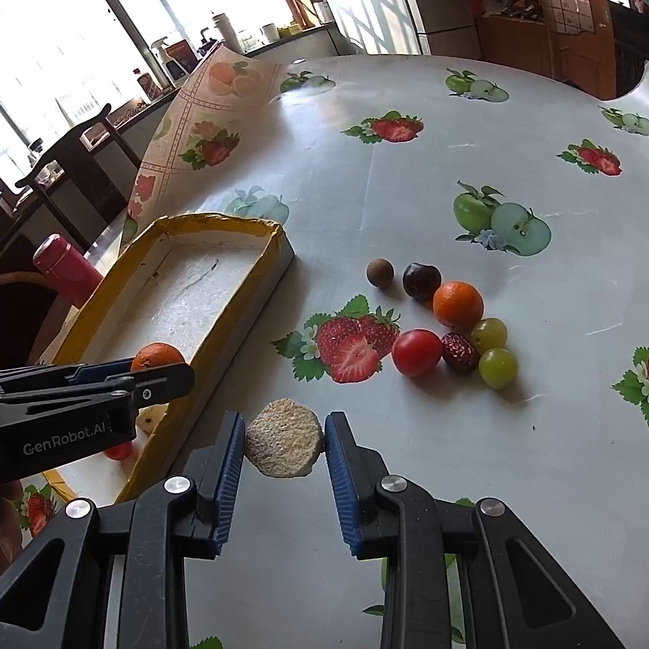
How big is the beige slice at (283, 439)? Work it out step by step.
Actual span ≈ 2.9 cm
Endpoints: (264, 475), (303, 406)
Span in the image = √((303 - 264)² + (475 - 406)²) = 79 px
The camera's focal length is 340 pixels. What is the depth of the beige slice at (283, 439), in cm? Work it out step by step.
Distance from the camera = focal length × actual span / span in the image = 340 × 2.9 / 79 = 12.5 cm
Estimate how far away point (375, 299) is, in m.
0.254
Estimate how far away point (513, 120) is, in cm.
27.4
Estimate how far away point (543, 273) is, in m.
0.199
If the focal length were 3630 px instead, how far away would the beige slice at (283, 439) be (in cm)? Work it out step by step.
Distance from the camera = focal length × actual span / span in the image = 3630 × 2.9 / 79 = 133.3 cm
